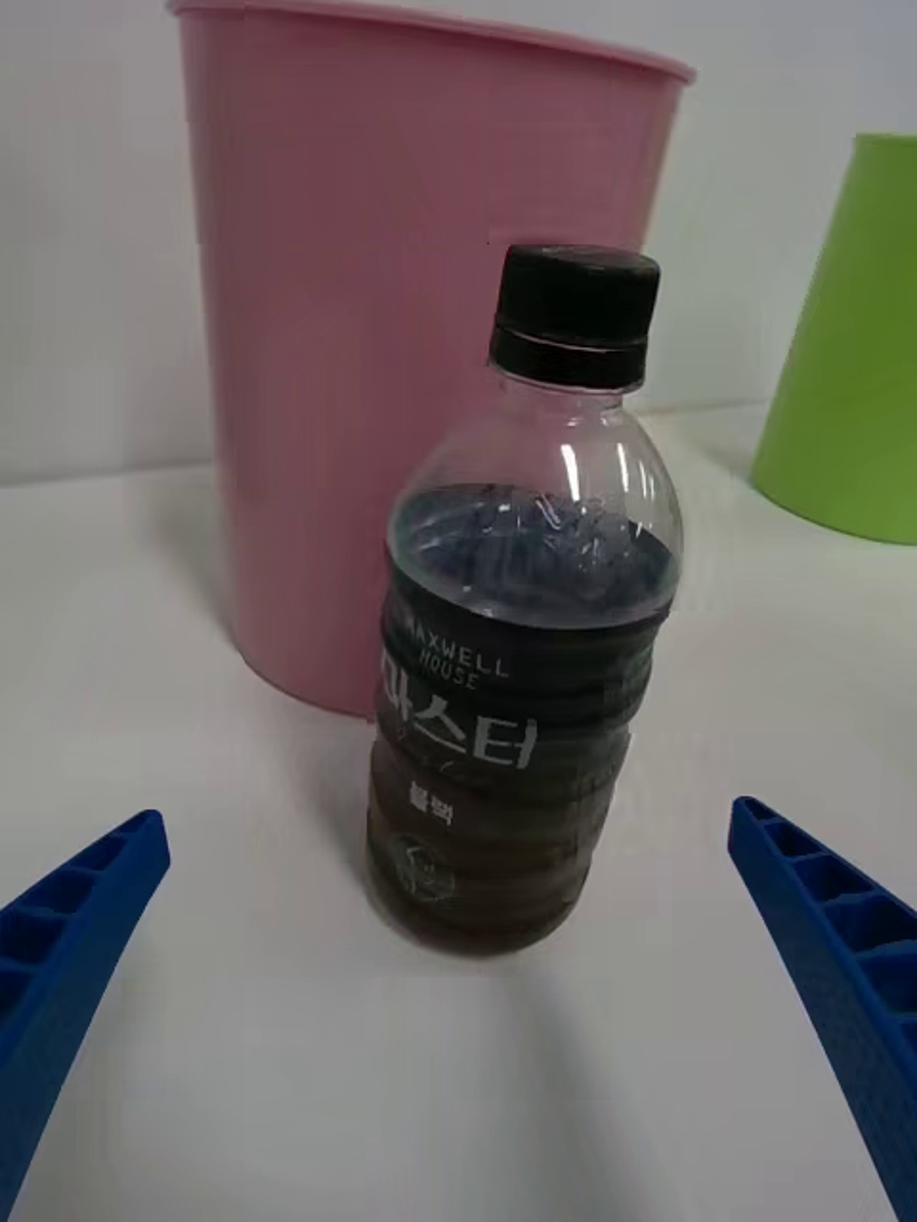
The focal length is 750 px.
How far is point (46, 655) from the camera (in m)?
0.314
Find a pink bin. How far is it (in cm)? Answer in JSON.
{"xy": [409, 325], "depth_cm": 21.3}
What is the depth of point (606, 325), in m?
0.136
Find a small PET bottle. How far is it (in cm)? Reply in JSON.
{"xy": [518, 611], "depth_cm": 15.0}
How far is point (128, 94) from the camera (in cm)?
37.1
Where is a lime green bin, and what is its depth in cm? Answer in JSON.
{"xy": [851, 344], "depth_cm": 45.8}
